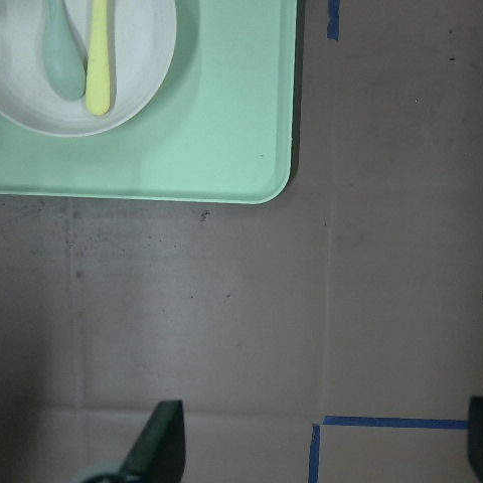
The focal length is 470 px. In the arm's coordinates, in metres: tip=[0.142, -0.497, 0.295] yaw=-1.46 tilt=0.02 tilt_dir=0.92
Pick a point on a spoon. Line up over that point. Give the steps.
Spoon: at (61, 55)
Spot straight below the gripper: (307, 274)
Offset right in the picture ≈ -0.216 m
Offset up in the picture ≈ 0.206 m
Picture right, in the arm's axes = (cos(yaw), sin(yaw)) = (cos(-1.46), sin(-1.46)) = (0.111, -0.994)
Picture up, in the arm's axes = (-sin(yaw), cos(yaw)) = (0.994, 0.111)
Move = offset right · picture right + offset up · picture up = -0.216 · (0.111, -0.994) + 0.206 · (0.994, 0.111) = (0.181, 0.238) m
Goal = tip + move = (0.142, -0.497) + (0.181, 0.238) = (0.323, -0.259) m
Distance to move = √(0.181² + 0.238²) = 0.299 m
Lined up to begin with (within 0.02 m)? 0.299 ≥ 0.02, so no
